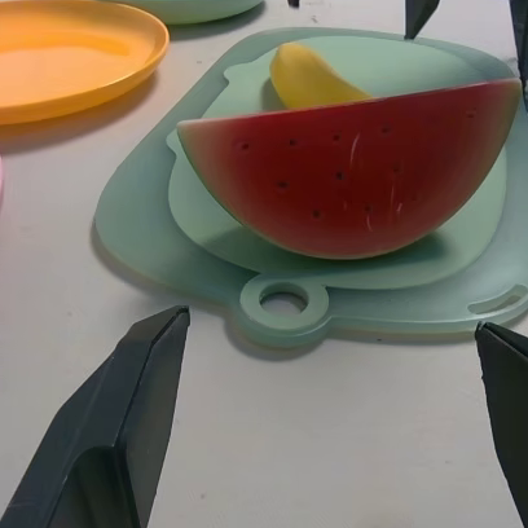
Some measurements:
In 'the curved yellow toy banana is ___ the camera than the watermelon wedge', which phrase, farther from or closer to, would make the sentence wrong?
closer to
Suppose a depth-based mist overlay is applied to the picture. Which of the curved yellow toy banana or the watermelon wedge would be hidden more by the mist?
the curved yellow toy banana
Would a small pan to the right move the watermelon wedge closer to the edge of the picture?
no
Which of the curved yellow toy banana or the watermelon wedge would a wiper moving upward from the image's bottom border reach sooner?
the watermelon wedge
